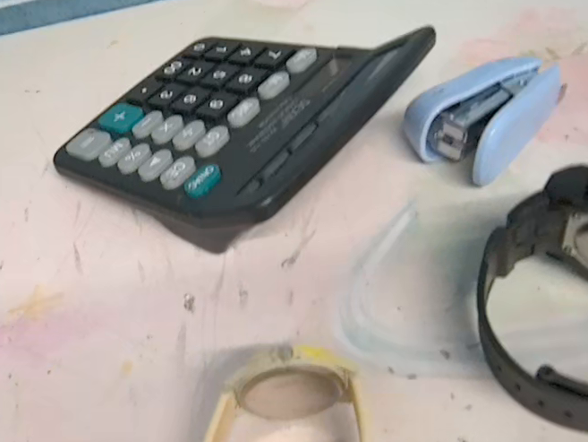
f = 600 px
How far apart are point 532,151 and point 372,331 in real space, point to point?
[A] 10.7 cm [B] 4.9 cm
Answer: [A]
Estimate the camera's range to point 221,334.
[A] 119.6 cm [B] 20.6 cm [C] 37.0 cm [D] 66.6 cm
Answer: [B]
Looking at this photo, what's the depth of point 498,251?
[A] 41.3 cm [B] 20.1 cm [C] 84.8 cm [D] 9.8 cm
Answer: [B]
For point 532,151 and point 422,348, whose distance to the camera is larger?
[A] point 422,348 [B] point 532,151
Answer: [B]
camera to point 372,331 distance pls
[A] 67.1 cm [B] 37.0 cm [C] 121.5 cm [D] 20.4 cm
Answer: [D]
